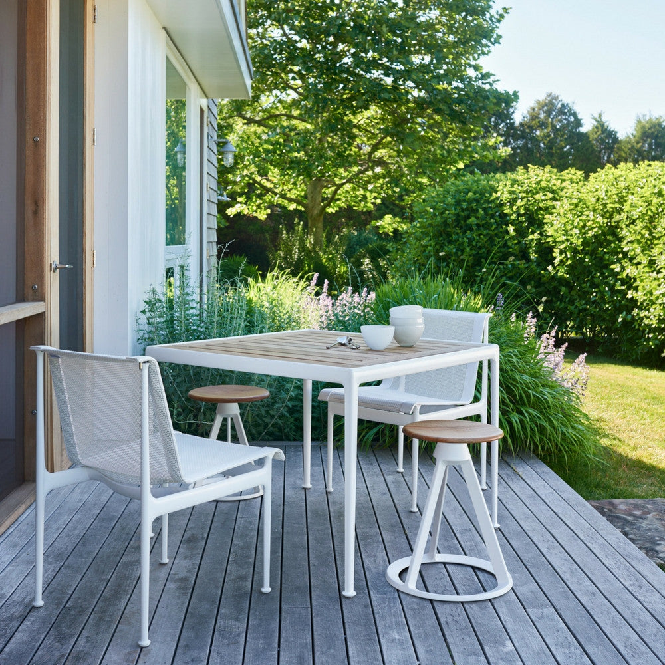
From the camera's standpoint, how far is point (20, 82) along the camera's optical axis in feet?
10.5

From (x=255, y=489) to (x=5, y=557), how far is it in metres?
1.24

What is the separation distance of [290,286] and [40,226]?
398 centimetres

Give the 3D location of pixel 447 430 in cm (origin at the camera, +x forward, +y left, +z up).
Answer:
(269, -39, -33)

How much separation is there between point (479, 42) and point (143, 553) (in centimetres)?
1388

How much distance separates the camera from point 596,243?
9.41 metres

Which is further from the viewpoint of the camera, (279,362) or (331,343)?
(331,343)

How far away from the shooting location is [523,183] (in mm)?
10016

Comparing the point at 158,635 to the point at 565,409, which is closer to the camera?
the point at 158,635

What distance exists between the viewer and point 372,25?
42.8 ft

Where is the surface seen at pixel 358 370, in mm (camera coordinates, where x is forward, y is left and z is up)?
(2545, -84, -121)

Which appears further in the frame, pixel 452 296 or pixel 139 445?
pixel 452 296

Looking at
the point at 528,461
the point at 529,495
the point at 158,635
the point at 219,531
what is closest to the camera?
the point at 158,635

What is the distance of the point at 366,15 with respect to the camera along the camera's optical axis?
1313 cm

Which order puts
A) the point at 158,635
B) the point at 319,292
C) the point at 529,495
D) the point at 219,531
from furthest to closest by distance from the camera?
the point at 319,292, the point at 529,495, the point at 219,531, the point at 158,635

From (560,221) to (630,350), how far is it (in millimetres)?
1757

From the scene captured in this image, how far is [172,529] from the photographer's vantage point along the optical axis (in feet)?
10.6

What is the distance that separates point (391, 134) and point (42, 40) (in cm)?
1135

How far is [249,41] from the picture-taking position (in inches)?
561

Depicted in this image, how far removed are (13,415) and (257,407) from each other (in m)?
1.72

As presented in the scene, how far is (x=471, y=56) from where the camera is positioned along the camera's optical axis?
568 inches

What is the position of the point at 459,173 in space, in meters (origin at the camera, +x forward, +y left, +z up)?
(14.48, -2.33, 2.90)

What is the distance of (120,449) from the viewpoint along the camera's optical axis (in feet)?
7.74
